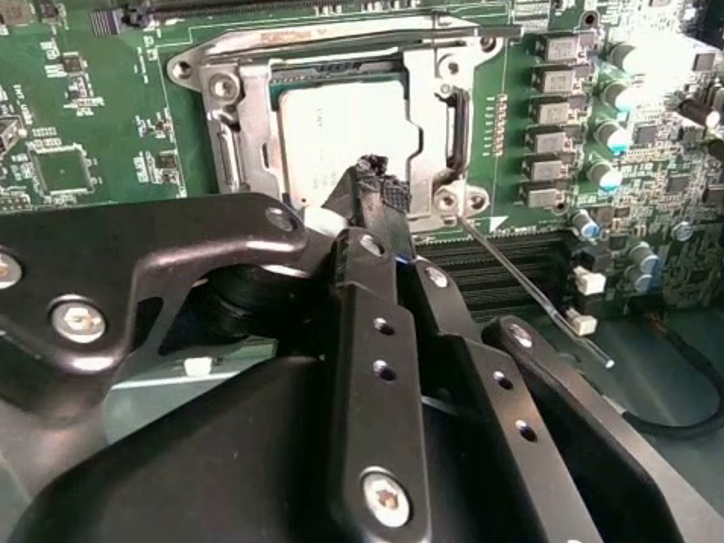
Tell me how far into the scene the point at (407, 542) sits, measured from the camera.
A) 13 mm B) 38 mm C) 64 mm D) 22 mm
C) 64 mm
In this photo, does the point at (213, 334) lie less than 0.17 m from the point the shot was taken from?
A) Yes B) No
A) Yes
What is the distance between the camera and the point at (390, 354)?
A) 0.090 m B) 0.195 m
A) 0.090 m
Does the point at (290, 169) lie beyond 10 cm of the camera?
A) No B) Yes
B) Yes
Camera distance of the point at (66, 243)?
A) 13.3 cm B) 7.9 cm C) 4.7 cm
B) 7.9 cm
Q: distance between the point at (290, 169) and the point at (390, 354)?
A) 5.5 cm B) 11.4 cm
B) 11.4 cm
